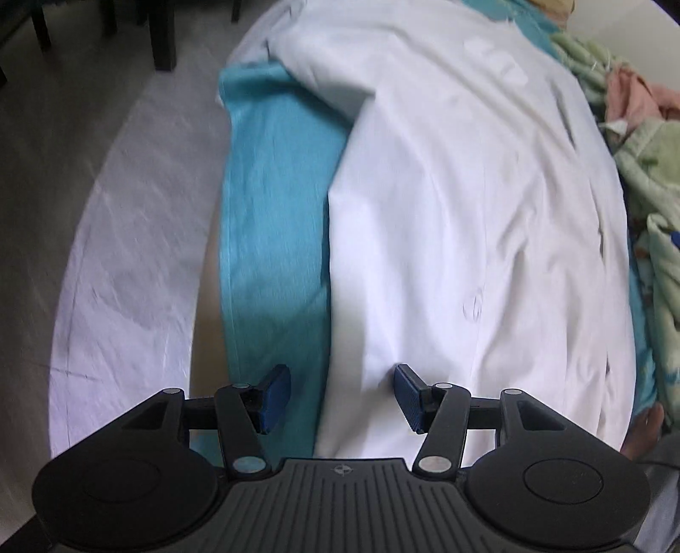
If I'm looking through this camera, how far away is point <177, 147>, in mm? Estimated at 587 mm.
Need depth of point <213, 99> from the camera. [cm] Its depth is about 62.7 cm.
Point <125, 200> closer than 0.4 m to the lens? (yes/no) No.
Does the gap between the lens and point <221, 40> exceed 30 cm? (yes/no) Yes.
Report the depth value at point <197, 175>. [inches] Point <197, 175> sits about 23.6 in away.
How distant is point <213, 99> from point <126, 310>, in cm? It's about 53.7 cm.
